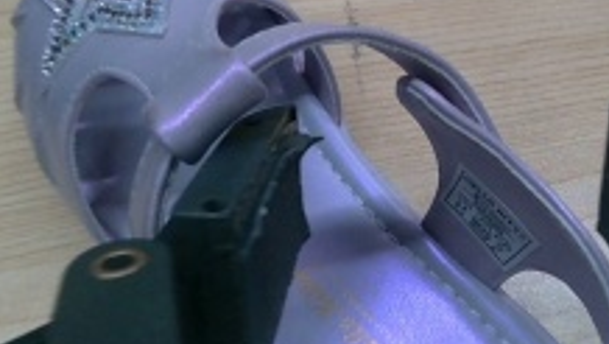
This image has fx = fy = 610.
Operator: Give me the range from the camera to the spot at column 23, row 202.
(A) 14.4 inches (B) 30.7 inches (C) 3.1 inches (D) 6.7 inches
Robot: (D) 6.7 inches
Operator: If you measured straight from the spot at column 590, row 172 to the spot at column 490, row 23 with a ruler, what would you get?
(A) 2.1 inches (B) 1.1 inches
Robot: (A) 2.1 inches
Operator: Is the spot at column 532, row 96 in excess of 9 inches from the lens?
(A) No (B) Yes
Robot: (A) No
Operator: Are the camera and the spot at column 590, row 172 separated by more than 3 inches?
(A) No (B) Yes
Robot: (B) Yes
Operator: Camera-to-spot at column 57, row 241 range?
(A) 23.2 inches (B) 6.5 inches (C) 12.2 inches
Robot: (B) 6.5 inches
